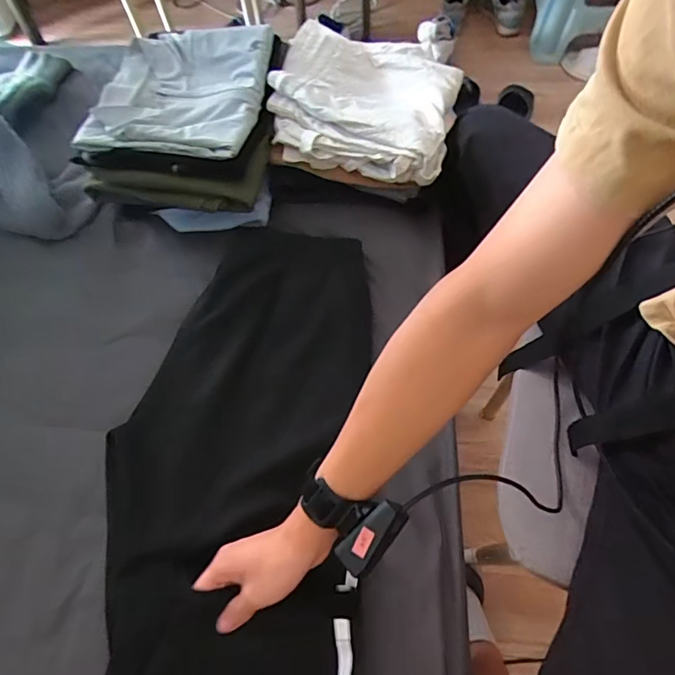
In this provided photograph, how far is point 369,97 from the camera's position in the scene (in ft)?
2.388

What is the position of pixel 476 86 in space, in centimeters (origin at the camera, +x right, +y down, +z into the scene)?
(42.5, -76.8, 143.3)

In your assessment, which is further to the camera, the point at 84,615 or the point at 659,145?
the point at 84,615

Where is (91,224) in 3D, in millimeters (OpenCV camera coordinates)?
(-401, -184, 765)

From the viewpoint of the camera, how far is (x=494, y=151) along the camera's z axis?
65.6 cm

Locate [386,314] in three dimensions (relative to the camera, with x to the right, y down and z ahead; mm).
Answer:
(73, -35, 694)

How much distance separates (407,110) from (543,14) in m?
1.094

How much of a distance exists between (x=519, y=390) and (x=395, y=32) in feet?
6.177

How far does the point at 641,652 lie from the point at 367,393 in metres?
0.351

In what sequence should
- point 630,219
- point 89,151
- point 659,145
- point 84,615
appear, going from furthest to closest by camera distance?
point 89,151, point 84,615, point 630,219, point 659,145

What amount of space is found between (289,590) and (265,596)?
22 millimetres

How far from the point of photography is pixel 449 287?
0.354 metres

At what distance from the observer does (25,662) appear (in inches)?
19.35

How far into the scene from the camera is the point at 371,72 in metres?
0.778

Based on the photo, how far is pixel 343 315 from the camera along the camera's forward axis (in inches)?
26.86

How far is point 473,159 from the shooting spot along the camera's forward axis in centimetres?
66.1

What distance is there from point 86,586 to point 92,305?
1.243 feet

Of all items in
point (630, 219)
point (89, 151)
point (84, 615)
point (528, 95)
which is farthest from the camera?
point (528, 95)

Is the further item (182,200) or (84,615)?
(182,200)

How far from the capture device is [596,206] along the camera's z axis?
261mm

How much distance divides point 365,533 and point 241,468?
0.676ft

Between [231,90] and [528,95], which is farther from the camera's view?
[528,95]

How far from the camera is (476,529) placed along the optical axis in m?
0.894
